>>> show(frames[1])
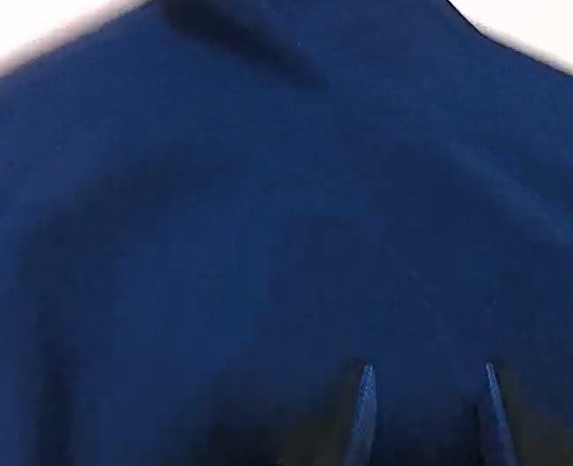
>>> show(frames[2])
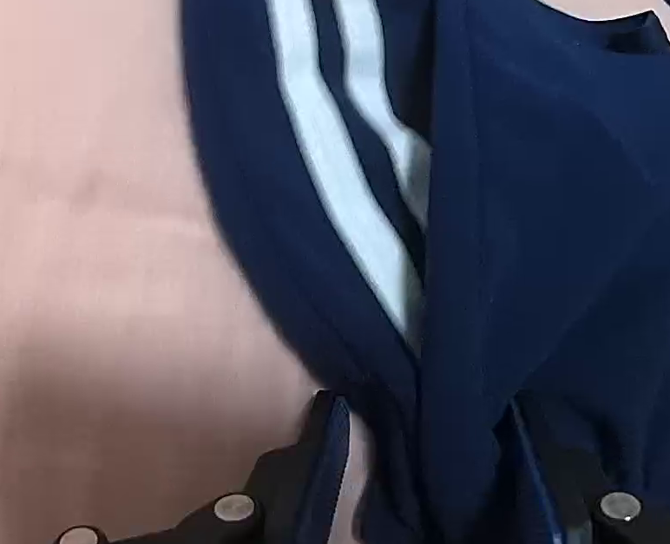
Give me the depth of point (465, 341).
107 millimetres
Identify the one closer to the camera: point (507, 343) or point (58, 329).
point (58, 329)
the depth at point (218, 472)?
105 millimetres
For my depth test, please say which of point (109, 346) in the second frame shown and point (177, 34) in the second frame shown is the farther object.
point (177, 34) in the second frame shown
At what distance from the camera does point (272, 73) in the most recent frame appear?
123 millimetres
